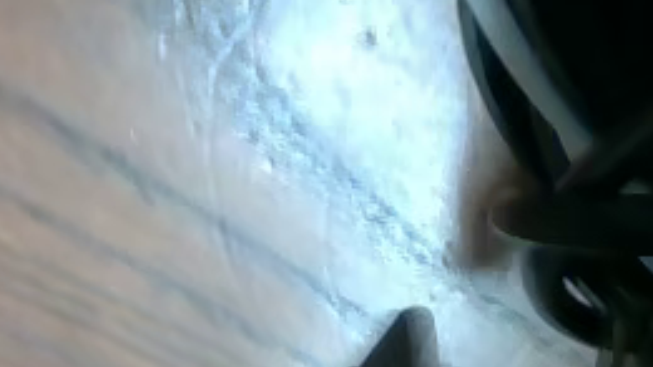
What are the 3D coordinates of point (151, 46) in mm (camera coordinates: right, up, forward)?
(-21, 18, 109)

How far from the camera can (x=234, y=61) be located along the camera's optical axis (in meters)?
0.106

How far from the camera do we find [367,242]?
112 millimetres

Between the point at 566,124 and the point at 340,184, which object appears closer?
the point at 566,124

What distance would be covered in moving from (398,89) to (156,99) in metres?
0.033

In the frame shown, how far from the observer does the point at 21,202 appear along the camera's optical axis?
0.129 meters

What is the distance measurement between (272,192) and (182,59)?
0.021 meters

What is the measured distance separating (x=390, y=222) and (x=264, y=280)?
22 mm

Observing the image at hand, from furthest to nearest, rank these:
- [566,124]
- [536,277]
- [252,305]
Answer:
[252,305], [536,277], [566,124]

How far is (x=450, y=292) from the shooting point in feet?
0.365

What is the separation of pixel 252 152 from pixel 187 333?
3.4 centimetres

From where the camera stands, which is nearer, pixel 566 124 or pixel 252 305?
pixel 566 124

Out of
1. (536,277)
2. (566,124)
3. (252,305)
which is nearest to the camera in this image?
(566,124)

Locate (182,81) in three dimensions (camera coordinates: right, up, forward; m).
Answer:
(-0.018, 0.013, 0.110)

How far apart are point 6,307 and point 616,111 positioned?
0.338 feet

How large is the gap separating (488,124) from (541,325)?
30mm

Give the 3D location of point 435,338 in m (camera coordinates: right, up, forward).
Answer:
(0.016, -0.021, 0.116)

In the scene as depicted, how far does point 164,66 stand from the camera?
11.0 centimetres

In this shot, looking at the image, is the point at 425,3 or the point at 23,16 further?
the point at 23,16

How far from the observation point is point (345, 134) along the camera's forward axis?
0.105 meters

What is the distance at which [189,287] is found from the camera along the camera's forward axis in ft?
0.415

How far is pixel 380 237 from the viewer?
111 millimetres

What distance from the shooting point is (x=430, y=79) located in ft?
0.319
